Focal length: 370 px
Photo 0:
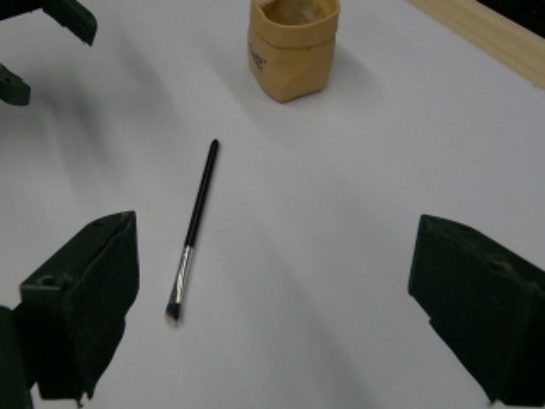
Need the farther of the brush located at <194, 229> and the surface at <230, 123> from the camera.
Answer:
the surface at <230, 123>
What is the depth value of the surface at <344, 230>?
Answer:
~10.6 in
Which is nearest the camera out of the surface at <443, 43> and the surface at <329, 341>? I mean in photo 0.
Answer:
the surface at <329, 341>
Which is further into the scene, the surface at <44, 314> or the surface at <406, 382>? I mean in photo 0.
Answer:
the surface at <406, 382>
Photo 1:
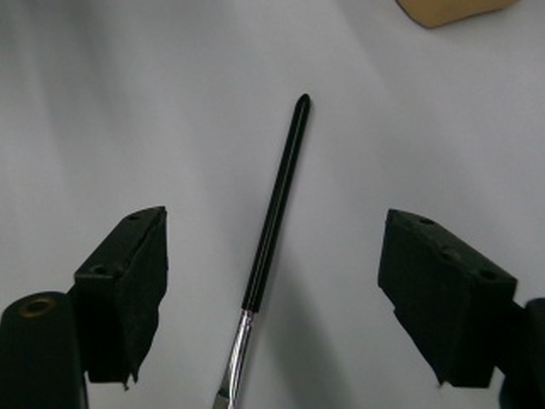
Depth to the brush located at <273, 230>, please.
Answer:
~6.3 in
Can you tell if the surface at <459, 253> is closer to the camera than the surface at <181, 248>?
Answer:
yes
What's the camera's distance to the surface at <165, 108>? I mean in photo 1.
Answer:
~7.1 in
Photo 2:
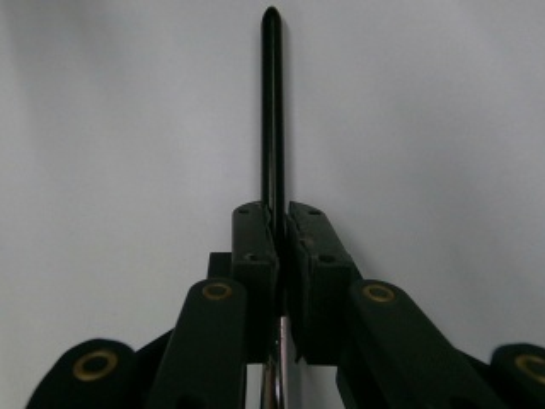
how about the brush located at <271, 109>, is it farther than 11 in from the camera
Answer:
no
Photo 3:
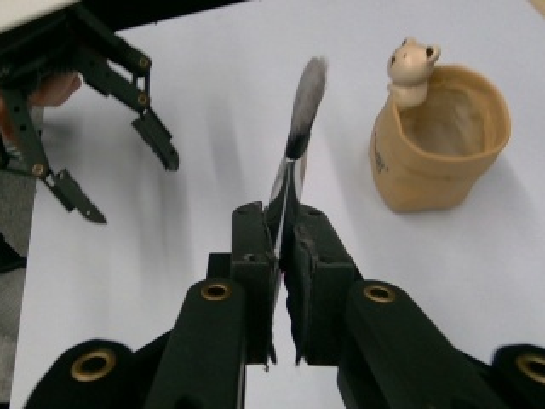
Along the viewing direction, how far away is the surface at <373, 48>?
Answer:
~14.7 in
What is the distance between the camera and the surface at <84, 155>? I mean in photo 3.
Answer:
~13.2 in
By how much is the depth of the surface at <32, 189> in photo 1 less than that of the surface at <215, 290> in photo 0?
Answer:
3.1 in
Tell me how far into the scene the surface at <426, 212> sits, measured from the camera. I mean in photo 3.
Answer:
~11.3 in
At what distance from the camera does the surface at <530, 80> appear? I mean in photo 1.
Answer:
~7.2 in
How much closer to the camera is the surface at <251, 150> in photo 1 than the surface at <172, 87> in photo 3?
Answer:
7.7 in
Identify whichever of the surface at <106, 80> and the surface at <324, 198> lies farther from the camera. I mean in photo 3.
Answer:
the surface at <324, 198>
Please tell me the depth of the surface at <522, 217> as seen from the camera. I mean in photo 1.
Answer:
~6.5 in
